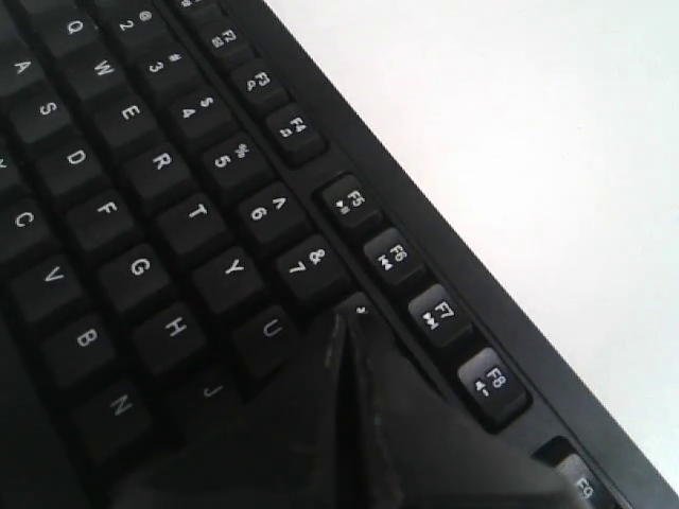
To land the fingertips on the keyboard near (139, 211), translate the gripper 5 centimeters left, 3 centimeters up and 3 centimeters forward.
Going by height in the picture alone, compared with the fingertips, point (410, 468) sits lower.
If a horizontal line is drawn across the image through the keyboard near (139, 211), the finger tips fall below it.
